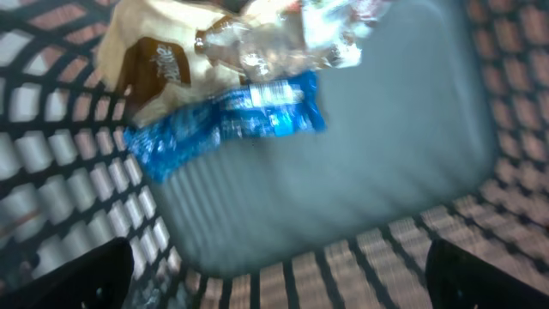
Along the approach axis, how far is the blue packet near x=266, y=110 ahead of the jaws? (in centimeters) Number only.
19.4
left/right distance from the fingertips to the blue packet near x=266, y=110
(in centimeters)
0.8 left
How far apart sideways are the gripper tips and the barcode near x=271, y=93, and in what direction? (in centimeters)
0.3 left
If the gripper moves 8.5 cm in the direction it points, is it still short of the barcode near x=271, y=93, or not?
yes
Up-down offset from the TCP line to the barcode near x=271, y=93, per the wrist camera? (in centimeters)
0.7 up
